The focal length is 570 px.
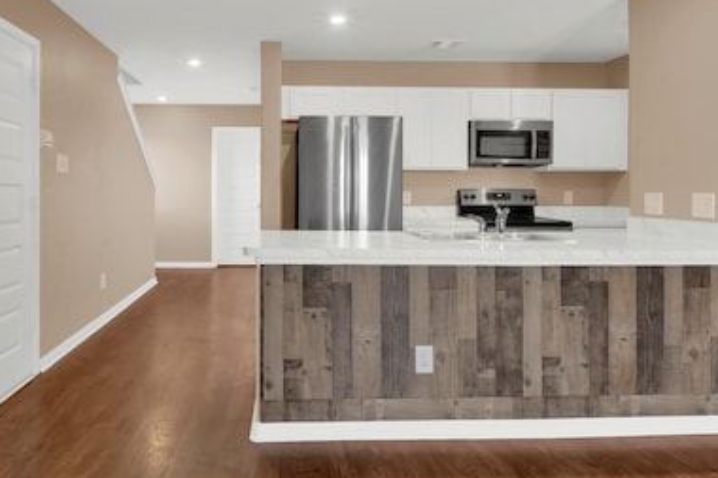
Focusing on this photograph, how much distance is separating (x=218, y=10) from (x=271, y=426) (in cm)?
270

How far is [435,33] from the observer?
438 centimetres

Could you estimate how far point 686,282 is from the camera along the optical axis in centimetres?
299

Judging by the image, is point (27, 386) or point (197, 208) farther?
point (197, 208)

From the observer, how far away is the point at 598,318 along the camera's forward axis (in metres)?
2.93

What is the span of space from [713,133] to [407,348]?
189cm

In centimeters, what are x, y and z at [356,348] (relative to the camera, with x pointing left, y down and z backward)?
(3, 51, -275)

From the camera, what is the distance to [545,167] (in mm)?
5111

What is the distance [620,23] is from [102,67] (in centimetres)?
408

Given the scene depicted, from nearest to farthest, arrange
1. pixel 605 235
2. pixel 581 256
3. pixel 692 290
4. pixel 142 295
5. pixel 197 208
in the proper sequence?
pixel 581 256 < pixel 692 290 < pixel 605 235 < pixel 142 295 < pixel 197 208

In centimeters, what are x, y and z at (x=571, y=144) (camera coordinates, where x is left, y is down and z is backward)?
(-180, -82, -506)

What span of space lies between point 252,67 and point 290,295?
353 cm

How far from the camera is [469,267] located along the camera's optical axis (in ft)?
9.25

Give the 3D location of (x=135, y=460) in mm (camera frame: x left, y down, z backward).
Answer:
(979, 957, -2439)

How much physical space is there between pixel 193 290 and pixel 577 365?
465 centimetres

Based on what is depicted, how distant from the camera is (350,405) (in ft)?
9.08

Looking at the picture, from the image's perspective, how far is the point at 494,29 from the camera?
4.35m

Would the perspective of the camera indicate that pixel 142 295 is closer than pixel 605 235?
No

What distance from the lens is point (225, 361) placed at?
3885mm

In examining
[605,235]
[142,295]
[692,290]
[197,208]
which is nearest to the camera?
[692,290]

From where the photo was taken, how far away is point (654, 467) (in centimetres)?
265

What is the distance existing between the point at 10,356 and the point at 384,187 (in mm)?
2847

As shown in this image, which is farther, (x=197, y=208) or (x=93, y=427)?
(x=197, y=208)
